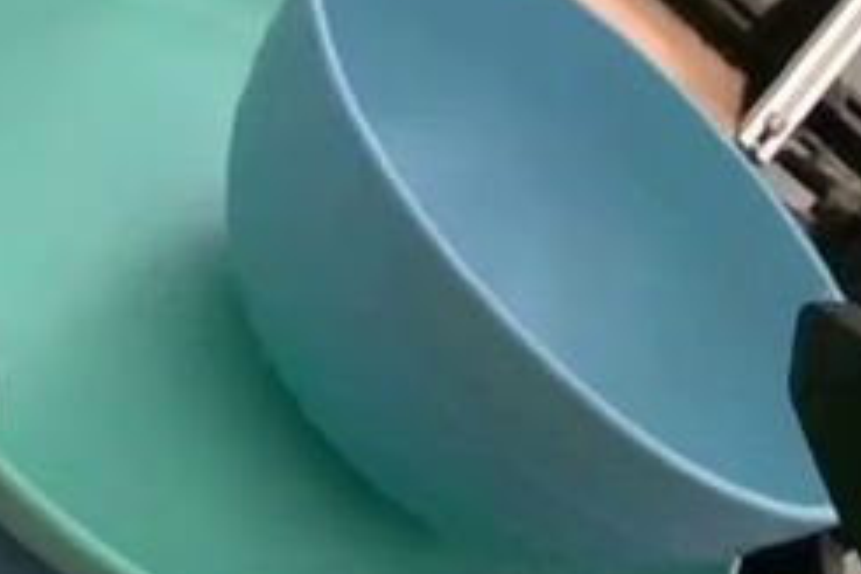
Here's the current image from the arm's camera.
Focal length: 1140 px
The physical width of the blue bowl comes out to 12.2 centimetres.
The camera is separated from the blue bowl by 29.4 centimetres.
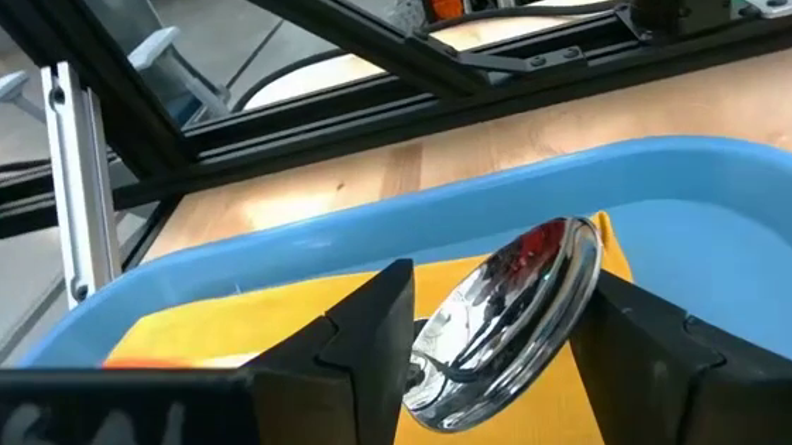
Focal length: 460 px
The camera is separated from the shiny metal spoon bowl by 8.9 centimetres.
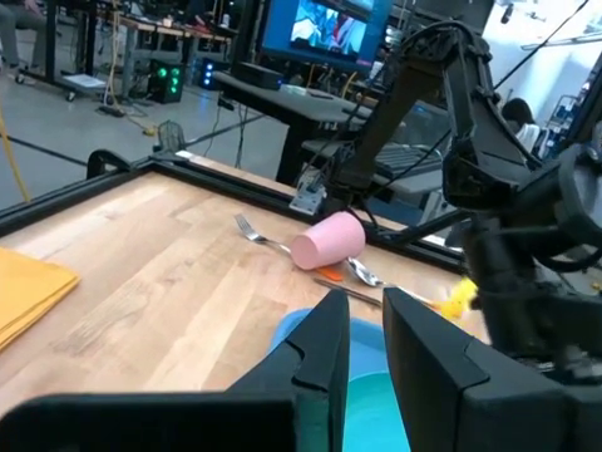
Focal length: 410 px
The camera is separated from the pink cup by 60.7 centimetres.
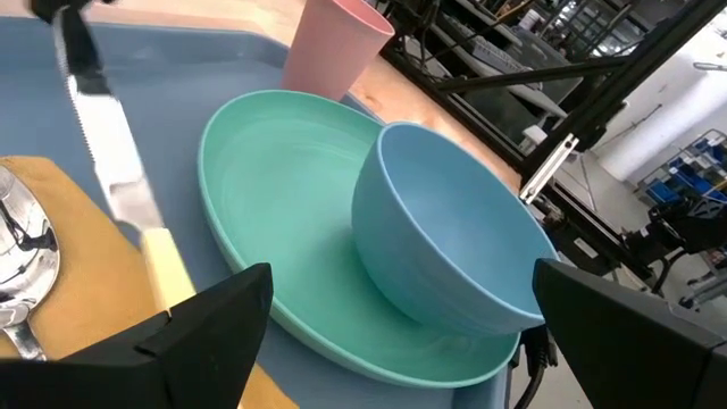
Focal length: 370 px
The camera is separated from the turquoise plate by 25.9 centimetres.
